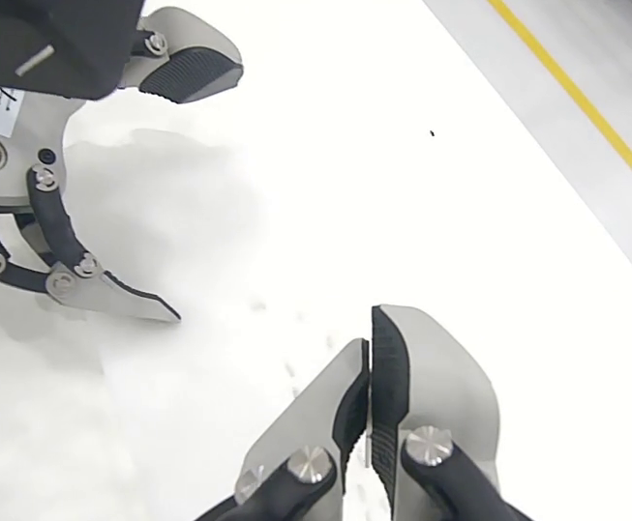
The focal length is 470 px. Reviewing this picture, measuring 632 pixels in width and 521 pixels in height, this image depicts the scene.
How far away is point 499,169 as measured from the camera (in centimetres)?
32.5

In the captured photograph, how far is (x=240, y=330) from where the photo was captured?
221mm

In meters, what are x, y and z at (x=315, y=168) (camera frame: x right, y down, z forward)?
(0.000, -0.053, 0.281)

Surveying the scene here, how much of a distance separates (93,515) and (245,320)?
0.341 feet

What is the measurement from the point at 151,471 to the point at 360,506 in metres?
0.091

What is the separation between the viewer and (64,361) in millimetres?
196

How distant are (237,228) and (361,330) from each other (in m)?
0.083

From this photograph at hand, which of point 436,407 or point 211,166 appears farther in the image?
point 211,166

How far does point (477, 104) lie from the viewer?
35.3 cm

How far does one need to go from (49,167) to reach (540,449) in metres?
0.254

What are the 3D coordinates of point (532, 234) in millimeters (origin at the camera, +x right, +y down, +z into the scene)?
(142, -18, 302)

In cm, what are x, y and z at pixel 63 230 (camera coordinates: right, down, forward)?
(-9.3, -1.1, 17.7)

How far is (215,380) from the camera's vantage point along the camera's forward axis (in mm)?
206

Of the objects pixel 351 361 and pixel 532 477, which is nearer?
pixel 351 361

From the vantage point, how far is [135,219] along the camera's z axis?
0.777 feet

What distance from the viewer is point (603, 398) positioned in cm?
25.2

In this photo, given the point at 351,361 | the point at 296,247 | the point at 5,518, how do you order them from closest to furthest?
the point at 351,361, the point at 5,518, the point at 296,247

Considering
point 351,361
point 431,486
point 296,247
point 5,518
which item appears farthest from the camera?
point 296,247

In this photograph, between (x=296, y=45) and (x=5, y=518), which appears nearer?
(x=5, y=518)

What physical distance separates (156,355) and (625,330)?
28.2cm

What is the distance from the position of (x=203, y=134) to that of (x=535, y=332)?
8.70 inches

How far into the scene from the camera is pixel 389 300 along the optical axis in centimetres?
24.9

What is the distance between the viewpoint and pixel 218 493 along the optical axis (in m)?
0.182
